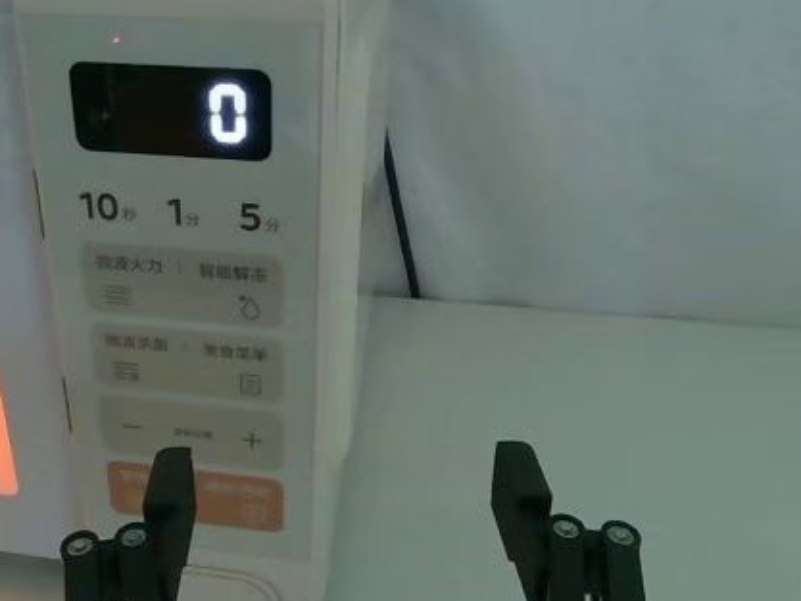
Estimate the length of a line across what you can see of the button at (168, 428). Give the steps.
True size ≈ 5.7 cm
Endpoints: (100, 420), (281, 442)
Size in pixels = sqrt((281 - 100)^2 + (442 - 420)^2) = 182 px
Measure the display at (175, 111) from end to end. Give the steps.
True size ≈ 5.1 cm
Endpoints: (74, 106), (269, 116)
Size in pixels = sqrt((269 - 74)^2 + (116 - 106)^2) = 195 px
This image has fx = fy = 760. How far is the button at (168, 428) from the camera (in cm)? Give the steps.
Distance from the camera = focal length * true size / size in pixels = 760 * 5.7 / 182 = 23.8 cm
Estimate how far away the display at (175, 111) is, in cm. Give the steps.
Distance from the camera = focal length * true size / size in pixels = 760 * 5.1 / 195 = 19.9 cm
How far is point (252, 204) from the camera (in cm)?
19.9
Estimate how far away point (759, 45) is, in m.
0.430
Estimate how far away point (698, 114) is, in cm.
45.1
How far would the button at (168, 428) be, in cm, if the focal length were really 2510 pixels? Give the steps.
Distance from the camera = focal length * true size / size in pixels = 2510 * 5.7 / 182 = 78.6 cm
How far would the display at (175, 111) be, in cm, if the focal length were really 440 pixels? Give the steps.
Distance from the camera = focal length * true size / size in pixels = 440 * 5.1 / 195 = 11.5 cm
